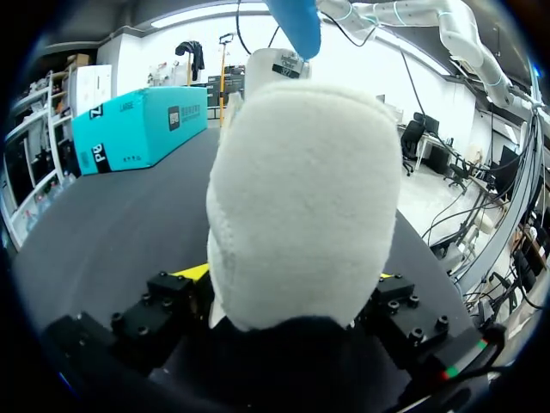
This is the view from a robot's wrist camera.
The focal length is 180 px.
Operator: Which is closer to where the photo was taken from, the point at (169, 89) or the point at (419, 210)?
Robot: point at (169, 89)
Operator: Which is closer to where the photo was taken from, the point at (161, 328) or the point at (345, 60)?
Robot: point at (161, 328)
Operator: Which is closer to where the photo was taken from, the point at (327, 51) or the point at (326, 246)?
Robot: point at (326, 246)
